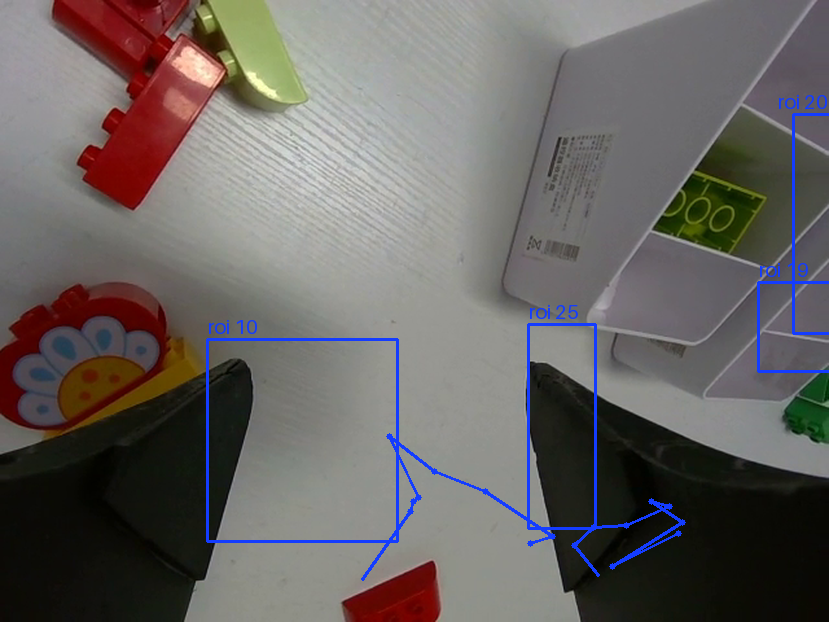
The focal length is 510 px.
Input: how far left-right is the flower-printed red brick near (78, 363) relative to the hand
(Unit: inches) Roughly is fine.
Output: left 5 in
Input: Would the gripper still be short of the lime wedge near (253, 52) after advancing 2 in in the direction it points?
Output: yes
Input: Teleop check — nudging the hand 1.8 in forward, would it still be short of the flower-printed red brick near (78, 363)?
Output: no
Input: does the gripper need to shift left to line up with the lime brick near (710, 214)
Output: no
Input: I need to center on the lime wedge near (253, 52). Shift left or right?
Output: left
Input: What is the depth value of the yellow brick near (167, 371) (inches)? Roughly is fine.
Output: 8 in
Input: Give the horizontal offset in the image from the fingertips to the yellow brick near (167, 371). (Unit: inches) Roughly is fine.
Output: left 4 in
